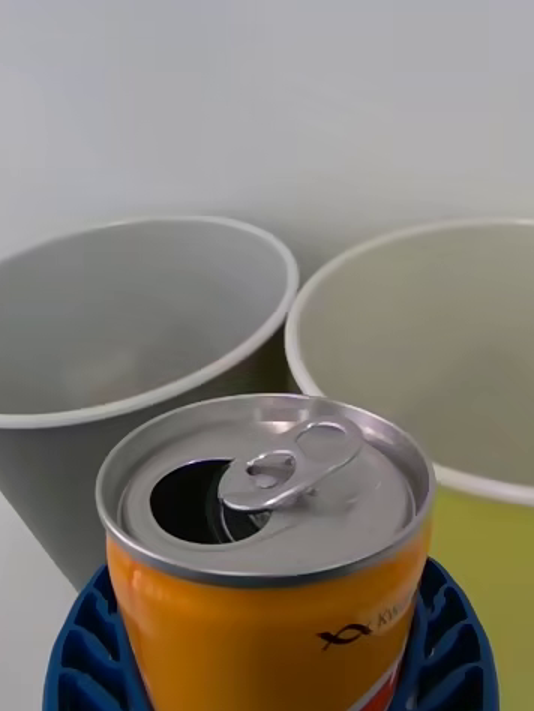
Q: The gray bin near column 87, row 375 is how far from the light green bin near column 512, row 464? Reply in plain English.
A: The distance separating the light green bin near column 512, row 464 and the gray bin near column 87, row 375 is roughly 0.29m.
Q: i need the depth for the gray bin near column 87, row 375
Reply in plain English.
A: In camera coordinates, the gray bin near column 87, row 375 has a depth of 0.40m.
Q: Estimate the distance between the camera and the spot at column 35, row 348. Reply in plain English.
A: The depth of the spot at column 35, row 348 is 0.38m.
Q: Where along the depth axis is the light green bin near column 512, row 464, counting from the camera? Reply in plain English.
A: By my estimate, the light green bin near column 512, row 464 is 0.38m from the camera.
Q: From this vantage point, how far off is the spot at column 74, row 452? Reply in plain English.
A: The range from the camera to the spot at column 74, row 452 is 0.26m.
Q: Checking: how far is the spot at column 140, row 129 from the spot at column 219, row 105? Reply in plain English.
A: The estimated distance from the spot at column 219, row 105 to the spot at column 140, row 129 is 0.06m.
